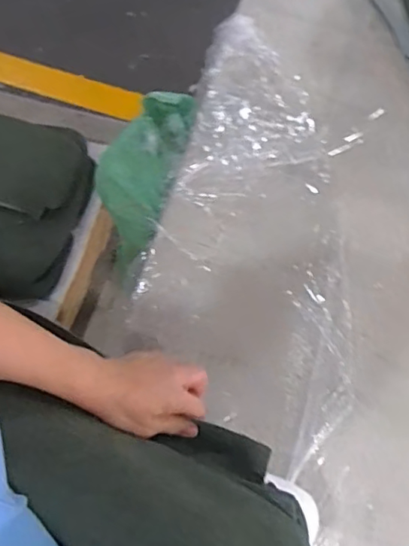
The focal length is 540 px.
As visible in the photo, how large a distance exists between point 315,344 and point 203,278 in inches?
6.93

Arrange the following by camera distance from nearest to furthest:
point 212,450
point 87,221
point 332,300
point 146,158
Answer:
point 212,450 → point 332,300 → point 146,158 → point 87,221

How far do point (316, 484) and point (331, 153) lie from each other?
473 millimetres

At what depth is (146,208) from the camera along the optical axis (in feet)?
2.931

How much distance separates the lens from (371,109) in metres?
0.857

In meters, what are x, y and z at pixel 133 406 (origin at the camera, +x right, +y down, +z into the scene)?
(-0.074, 0.138, 0.547)

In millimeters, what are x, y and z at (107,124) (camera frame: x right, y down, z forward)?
(-315, -478, 1726)

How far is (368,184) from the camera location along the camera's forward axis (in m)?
0.809

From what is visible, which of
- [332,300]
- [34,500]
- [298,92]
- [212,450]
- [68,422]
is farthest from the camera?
[298,92]

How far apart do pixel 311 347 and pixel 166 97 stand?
0.504 m

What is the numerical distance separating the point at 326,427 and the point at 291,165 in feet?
1.251

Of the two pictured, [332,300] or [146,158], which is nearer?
[332,300]

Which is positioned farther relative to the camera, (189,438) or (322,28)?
(322,28)

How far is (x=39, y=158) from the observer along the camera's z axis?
1.392 metres

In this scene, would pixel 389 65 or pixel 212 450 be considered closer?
pixel 212 450

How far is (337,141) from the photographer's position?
82.7 cm

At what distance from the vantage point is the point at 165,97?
3.077 ft

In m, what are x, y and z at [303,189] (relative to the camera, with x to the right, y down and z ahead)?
(0.145, -0.123, 0.802)

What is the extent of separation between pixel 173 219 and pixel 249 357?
0.227 metres

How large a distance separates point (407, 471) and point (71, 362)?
438 millimetres

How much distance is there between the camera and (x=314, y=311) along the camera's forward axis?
2.407 feet

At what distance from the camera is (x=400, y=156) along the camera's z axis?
831 millimetres

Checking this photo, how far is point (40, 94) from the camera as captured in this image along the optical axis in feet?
5.702
